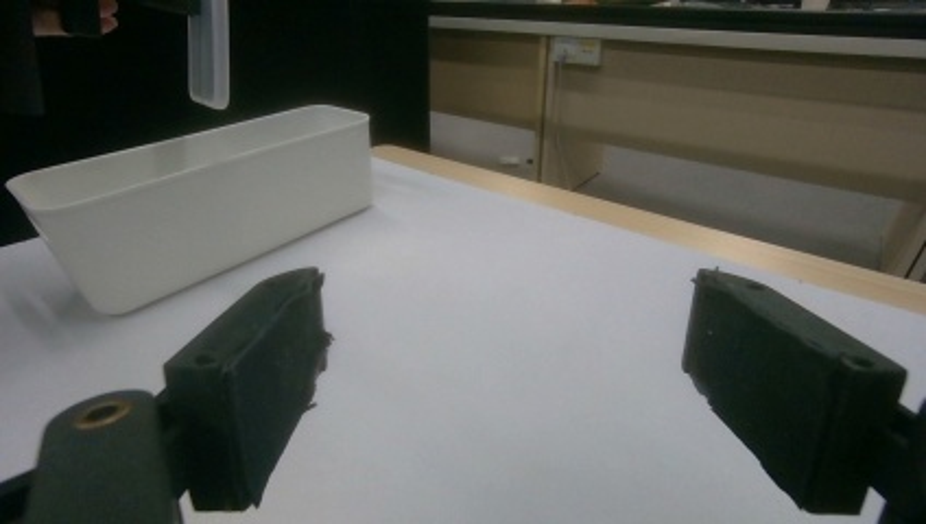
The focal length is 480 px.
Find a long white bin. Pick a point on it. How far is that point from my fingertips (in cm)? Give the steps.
Where the fingertips would meet: at (499, 289), depth ≈ 11.2 cm
Long white bin: at (156, 212), depth ≈ 33.8 cm
Forward = object depth - fingertip depth = 33.8 - 11.2 = 22.6 cm
Right of the fingertips ≈ -22.8 cm
Down from the fingertips ≈ -4.1 cm
Distance = sqrt(forward^2 + right^2 + down^2) = sqrt(22.6^2 + (-22.8)^2 + (-4.1)^2) = 32.4 cm
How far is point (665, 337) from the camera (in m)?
0.319
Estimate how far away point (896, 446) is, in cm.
6.2
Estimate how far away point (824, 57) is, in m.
1.249
